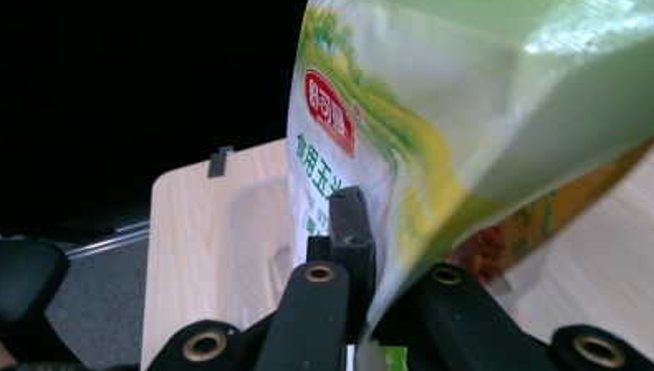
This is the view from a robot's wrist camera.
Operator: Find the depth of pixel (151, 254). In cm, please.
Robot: 39 cm
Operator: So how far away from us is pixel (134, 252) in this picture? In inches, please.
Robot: 49 in
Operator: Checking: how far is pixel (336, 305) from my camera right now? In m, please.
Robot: 0.06 m
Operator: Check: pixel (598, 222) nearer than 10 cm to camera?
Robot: No
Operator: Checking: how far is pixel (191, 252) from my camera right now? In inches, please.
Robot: 15 in
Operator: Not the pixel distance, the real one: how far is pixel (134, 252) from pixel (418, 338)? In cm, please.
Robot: 136 cm
